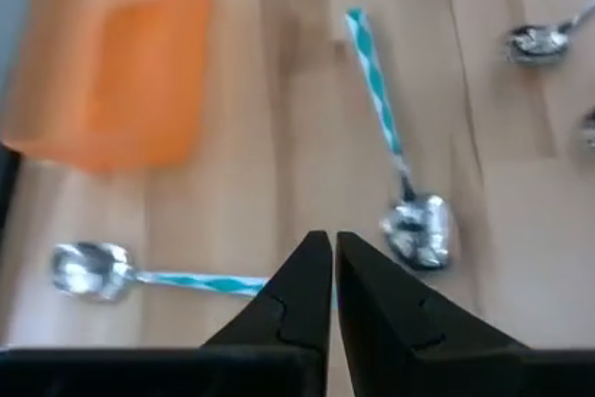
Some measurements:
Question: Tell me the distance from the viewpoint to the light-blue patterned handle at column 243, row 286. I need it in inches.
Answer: Around 11.3 inches.

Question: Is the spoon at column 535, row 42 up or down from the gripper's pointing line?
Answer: Up.

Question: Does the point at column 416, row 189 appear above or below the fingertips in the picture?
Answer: Above.

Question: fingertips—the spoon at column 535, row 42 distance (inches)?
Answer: Around 9.7 inches.

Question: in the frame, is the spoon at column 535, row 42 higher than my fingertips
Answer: Yes.

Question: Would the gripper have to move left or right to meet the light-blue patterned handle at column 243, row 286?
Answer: Left.

